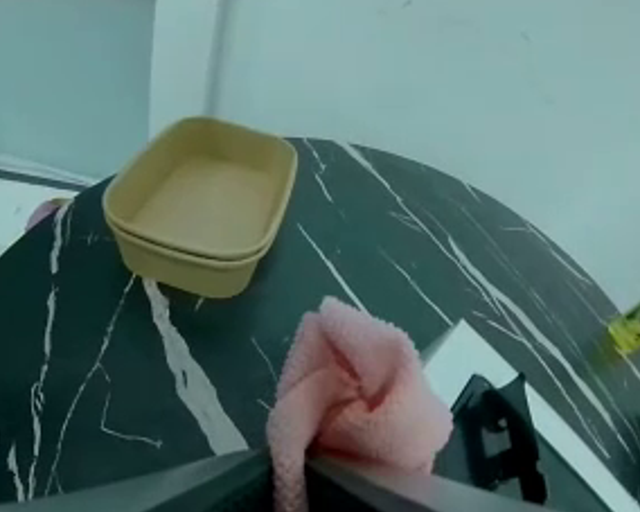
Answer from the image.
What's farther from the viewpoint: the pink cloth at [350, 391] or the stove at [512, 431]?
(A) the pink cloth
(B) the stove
B
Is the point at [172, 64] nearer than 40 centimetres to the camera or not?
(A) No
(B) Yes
A
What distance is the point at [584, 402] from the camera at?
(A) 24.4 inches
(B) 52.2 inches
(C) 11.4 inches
C
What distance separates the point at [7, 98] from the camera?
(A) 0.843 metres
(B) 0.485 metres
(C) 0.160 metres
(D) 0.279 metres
A
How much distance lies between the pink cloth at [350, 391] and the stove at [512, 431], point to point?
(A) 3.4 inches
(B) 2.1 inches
A
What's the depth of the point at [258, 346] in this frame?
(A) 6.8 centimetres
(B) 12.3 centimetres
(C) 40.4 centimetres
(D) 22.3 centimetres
D
